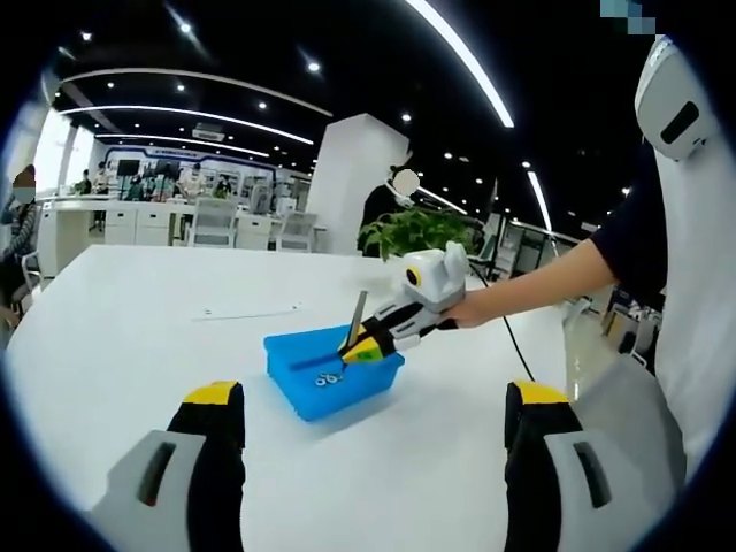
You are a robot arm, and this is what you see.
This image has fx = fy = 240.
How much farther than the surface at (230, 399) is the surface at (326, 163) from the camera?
Close to 343.1 cm.
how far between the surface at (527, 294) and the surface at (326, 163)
My estimate is 382.9 cm.
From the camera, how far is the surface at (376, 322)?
Looks like 32.1 cm.
